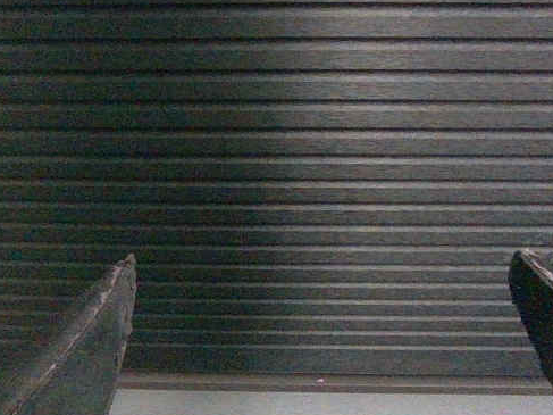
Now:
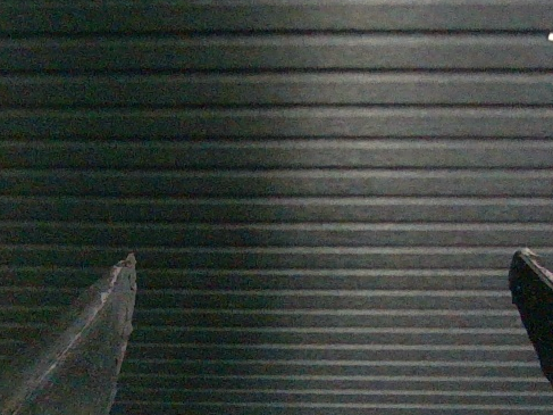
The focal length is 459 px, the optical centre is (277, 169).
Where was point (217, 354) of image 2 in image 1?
[220, 339]
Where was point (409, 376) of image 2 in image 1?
[408, 364]
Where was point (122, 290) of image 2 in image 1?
on the gripper
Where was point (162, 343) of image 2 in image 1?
[167, 328]
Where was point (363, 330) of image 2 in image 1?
[364, 315]
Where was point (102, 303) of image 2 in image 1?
on the gripper
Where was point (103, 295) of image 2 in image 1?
on the gripper
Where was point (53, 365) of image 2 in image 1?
on the gripper
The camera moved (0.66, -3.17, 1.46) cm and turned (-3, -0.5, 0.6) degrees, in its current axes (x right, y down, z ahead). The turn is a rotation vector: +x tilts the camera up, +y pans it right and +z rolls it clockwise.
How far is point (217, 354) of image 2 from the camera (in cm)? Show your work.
In image 1: (220, 339)
Lens distortion: small
Corrected for the turn = (220, 339) rotated by (3, 0.5, -0.6) degrees = (227, 313)
Disparity in y = 313 - 354 = -41 px
Pixels from centre = 313 - 169 = 144 px
Depth = (focal length × move down - pixels from centre × move ahead) / disparity = (459 × (-3.17) - 144 × 1.46) / (-41) = (-1455.03 - 210.24) / (-41) = -1665.27 / (-41) = 40.6 cm
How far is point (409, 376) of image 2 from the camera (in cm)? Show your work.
In image 1: (408, 364)
Lens distortion: small
Corrected for the turn = (408, 364) rotated by (3, 0.5, -0.6) degrees = (411, 335)
Disparity in y = 335 - 376 = -41 px
Pixels from centre = 335 - 169 = 166 px
Depth = (focal length × move down - pixels from centre × move ahead) / disparity = (459 × (-3.17) - 166 × 1.46) / (-41) = (-1455.03 - 242.36) / (-41) = -1697.39 / (-41) = 41.4 cm
